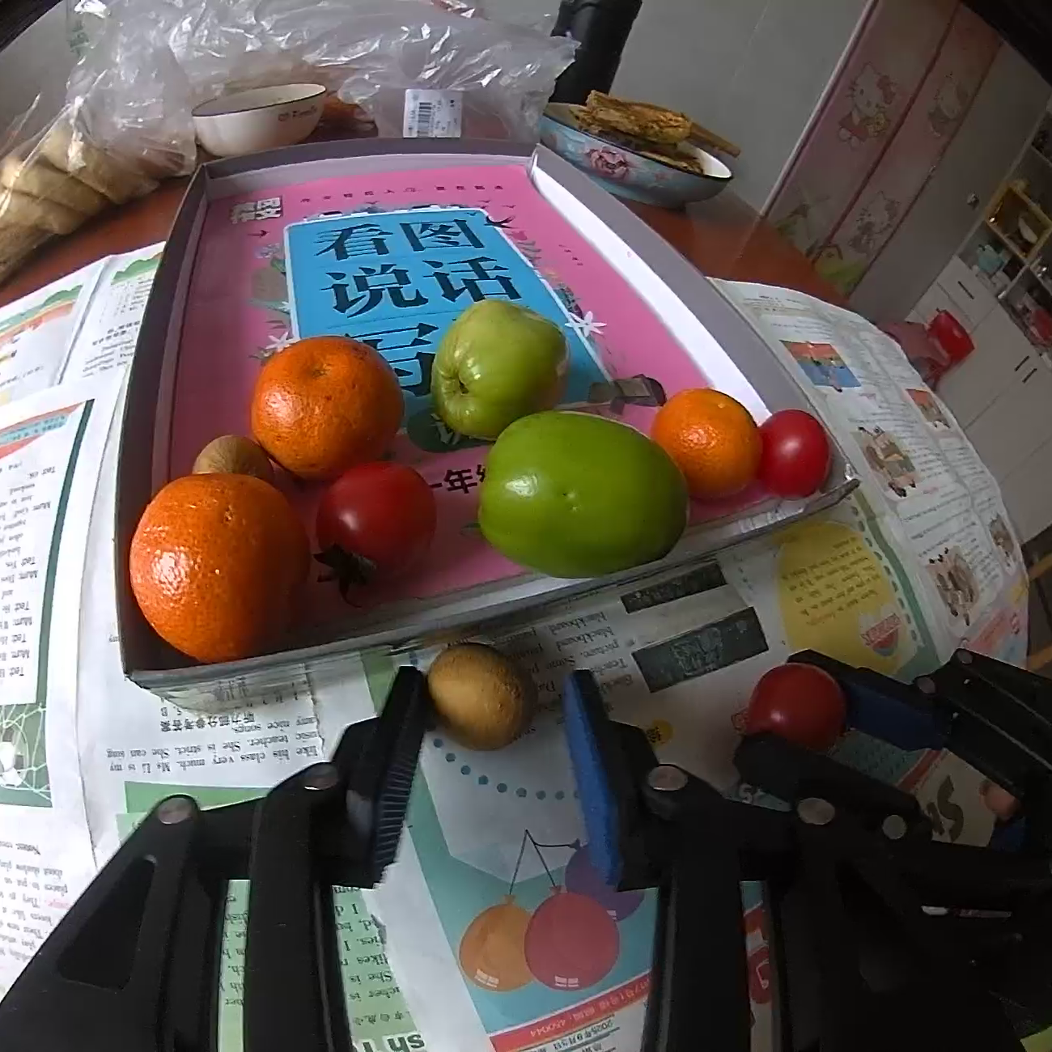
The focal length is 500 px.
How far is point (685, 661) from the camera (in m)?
0.15
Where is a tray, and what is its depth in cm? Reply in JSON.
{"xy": [163, 405], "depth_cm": 13.3}
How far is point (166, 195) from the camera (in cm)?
23.7
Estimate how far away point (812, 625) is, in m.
0.16
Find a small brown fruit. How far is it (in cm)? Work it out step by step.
Position in the image: (482, 694)
Edges: (437, 656), (519, 736)
Size in pixels = sqrt((519 - 437)^2 + (736 - 656)^2) = 115 px
True size: about 2.7 cm
Depth = focal length * true size / size in pixels = 500 * 2.7 / 115 = 11.7 cm
